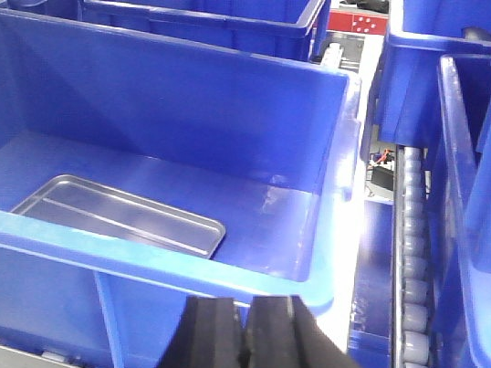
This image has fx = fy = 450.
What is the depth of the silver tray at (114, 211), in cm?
56.4
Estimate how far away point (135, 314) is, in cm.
32.0
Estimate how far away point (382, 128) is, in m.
0.69
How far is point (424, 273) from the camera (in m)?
0.52
